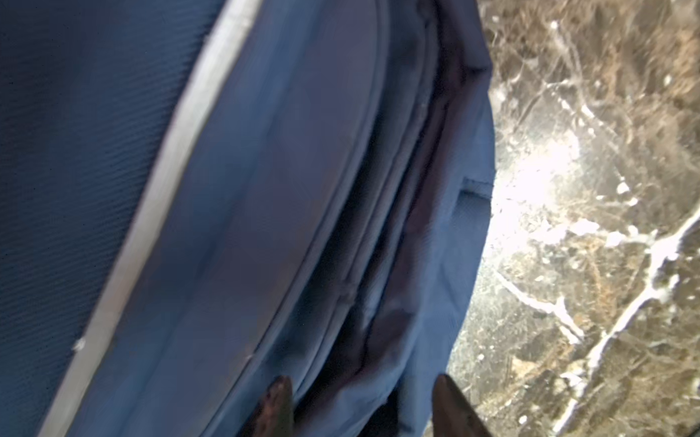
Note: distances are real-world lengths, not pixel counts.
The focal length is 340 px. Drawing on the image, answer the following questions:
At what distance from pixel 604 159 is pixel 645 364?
0.131 meters

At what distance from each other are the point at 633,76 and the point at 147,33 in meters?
0.221

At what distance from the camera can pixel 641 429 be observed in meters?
0.223

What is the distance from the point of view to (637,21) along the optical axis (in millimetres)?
163

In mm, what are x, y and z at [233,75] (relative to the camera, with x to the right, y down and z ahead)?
(-35, -41, 102)

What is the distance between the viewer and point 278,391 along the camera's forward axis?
0.273 ft

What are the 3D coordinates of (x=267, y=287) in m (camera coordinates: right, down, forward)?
(-0.030, 0.024, 0.127)

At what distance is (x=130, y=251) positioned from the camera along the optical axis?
0.119 m

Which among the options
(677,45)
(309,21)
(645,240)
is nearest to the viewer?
(309,21)

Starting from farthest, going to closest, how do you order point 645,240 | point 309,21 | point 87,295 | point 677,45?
point 645,240, point 677,45, point 87,295, point 309,21

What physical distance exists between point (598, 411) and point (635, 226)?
117mm

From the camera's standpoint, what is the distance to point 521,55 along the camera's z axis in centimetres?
16.6

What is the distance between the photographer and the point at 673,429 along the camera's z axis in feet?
0.733

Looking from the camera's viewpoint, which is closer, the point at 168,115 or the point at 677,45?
the point at 168,115

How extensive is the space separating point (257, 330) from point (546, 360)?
0.180 meters

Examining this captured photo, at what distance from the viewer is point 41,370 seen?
128 millimetres

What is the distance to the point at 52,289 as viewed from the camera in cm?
12.1

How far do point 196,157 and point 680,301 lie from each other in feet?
0.906

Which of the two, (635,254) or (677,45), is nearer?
(677,45)

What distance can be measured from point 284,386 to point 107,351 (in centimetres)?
8.6

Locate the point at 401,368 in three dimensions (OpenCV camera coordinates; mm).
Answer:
(21, 56, 137)

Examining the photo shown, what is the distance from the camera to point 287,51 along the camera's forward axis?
0.337ft
